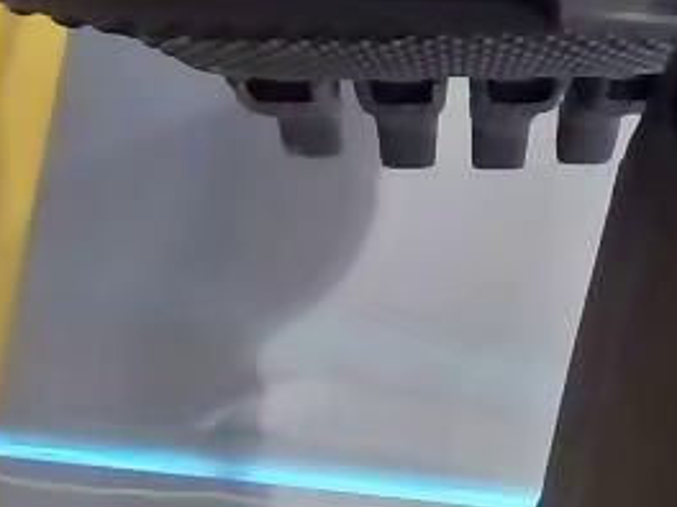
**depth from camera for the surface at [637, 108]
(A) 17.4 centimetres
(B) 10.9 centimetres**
(B) 10.9 centimetres

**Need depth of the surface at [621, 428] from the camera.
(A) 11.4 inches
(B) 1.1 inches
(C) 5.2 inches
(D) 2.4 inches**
(D) 2.4 inches

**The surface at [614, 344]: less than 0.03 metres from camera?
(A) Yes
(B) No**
(B) No

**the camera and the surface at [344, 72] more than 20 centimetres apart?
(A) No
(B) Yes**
(A) No

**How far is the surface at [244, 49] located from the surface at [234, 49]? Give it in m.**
0.001 metres

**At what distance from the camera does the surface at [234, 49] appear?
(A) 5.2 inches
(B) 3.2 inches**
(B) 3.2 inches

